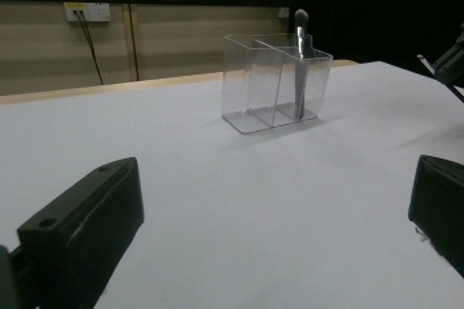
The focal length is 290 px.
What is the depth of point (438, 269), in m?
0.203
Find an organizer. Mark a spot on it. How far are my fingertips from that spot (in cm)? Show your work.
Where the fingertips would meet: at (272, 168), depth ~ 11.4 cm
Organizer: at (274, 83), depth ~ 32.4 cm
Forward = object depth - fingertip depth = 32.4 - 11.4 = 21.0 cm
Right of the fingertips ~ 2.0 cm
Down from the fingertips ~ -8.2 cm
Total distance = sqrt(forward**2 + right**2 + down**2) = sqrt(21.0**2 + 2.0**2 + (-8.2)**2) = 22.6 cm
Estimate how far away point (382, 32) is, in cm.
118.2
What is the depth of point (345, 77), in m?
0.570
